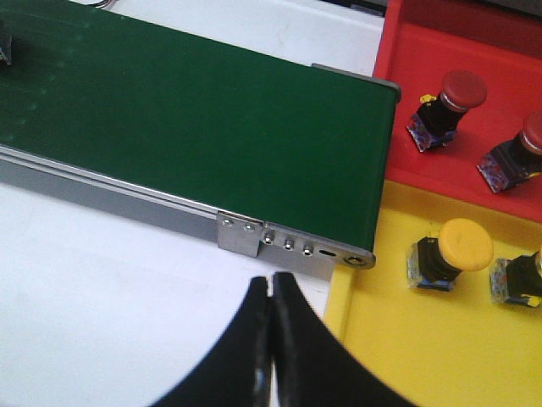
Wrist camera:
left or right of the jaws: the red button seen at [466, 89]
right
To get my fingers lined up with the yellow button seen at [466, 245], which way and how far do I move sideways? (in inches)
5.1 in to the right
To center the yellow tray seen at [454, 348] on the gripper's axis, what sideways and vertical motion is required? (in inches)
5.5 in to the right and 6.1 in down
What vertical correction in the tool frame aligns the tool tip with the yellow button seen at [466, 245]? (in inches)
2.4 in down
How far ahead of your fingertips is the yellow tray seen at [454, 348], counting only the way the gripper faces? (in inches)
6.5 in
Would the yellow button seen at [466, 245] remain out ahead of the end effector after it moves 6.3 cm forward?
yes
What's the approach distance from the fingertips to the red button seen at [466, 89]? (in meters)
0.255 m
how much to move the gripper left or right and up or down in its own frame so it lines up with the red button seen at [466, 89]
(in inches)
6.2 in to the right and 1.2 in up
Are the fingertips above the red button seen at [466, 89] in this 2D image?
no
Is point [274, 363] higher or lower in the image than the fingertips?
lower
